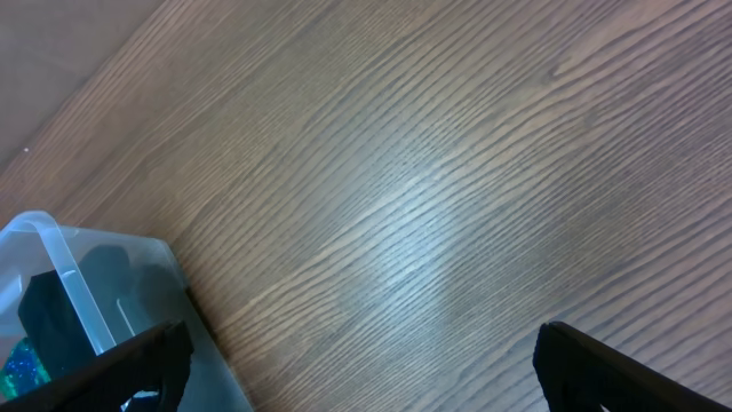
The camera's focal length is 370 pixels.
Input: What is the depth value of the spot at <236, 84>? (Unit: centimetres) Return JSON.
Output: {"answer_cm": 42.4}
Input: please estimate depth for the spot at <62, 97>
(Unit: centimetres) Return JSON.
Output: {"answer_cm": 49.4}
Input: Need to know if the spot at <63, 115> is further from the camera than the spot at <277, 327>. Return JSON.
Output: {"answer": true}
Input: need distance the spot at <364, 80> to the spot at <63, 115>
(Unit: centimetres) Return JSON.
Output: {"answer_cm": 42.2}
